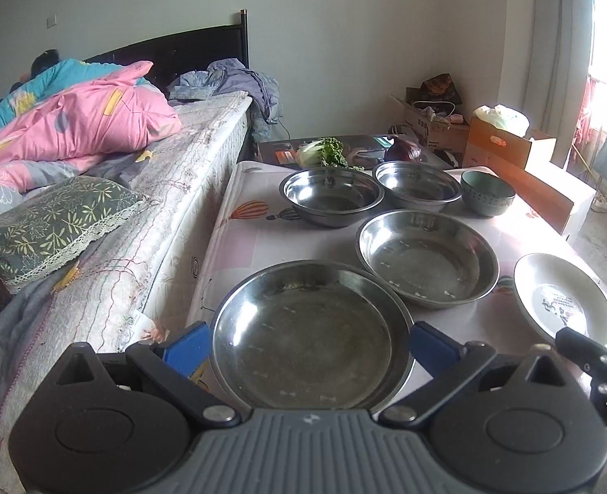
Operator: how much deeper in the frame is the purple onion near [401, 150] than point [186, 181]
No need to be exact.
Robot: The gap is 7 inches.
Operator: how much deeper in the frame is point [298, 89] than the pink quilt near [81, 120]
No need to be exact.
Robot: The gap is 46 inches.
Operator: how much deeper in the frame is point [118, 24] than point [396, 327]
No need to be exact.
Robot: The gap is 40 inches.
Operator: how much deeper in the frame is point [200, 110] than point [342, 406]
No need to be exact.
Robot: The gap is 32 inches.
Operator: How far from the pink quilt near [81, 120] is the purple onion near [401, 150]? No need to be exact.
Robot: approx 32 inches
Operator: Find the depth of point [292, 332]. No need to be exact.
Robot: The camera is 12 inches from point [292, 332].
